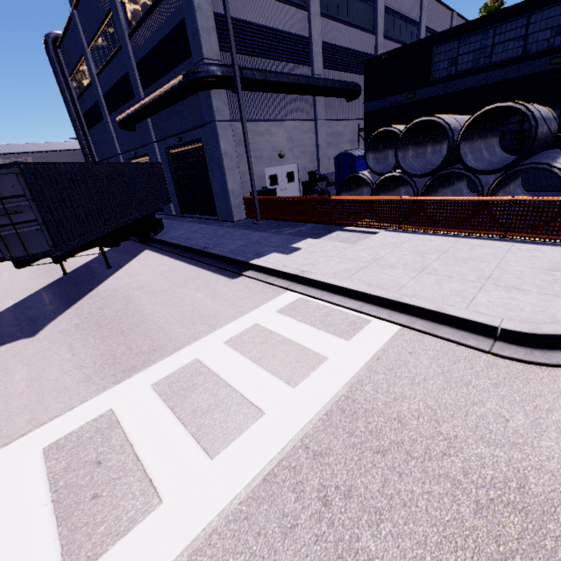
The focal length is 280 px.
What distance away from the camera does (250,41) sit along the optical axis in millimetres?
14602

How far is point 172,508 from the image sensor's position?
9.21ft

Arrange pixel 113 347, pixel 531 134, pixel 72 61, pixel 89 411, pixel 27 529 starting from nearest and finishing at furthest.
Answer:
pixel 27 529, pixel 89 411, pixel 113 347, pixel 531 134, pixel 72 61

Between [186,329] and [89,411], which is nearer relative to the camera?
[89,411]

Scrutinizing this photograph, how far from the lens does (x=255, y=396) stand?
4.02 meters

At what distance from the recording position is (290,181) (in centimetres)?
1878

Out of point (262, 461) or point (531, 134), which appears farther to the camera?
point (531, 134)

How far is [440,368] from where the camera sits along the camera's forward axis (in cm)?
409

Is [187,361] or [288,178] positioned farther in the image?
[288,178]

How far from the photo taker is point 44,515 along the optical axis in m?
2.89

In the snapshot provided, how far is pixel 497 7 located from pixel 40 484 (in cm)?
5063

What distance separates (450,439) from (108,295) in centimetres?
878

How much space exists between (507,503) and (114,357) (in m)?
5.95

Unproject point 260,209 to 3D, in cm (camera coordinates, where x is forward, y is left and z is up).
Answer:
(1512, 106, 385)

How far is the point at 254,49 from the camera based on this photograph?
1487 cm

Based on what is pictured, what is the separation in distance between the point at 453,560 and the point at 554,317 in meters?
4.02

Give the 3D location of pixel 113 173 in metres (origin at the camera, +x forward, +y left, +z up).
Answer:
(11.44, 6.81, 4.38)

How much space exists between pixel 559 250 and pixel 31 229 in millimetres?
13334

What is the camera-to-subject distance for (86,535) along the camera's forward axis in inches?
106

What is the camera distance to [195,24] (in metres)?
12.6

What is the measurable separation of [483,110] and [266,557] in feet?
38.4

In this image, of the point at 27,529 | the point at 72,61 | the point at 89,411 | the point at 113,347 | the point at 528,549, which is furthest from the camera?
the point at 72,61

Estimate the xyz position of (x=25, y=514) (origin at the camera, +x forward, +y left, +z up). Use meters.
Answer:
(2.93, 2.66, -2.44)
